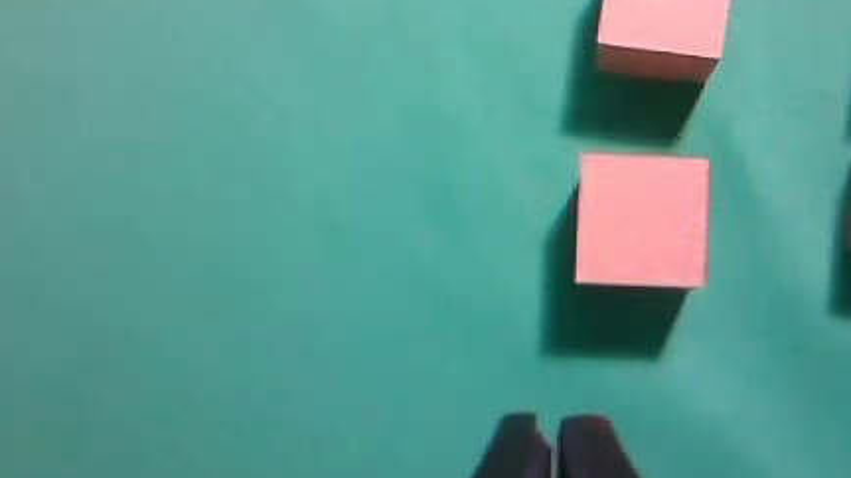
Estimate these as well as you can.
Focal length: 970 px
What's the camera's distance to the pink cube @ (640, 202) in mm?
231 mm
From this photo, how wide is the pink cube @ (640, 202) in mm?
30 mm
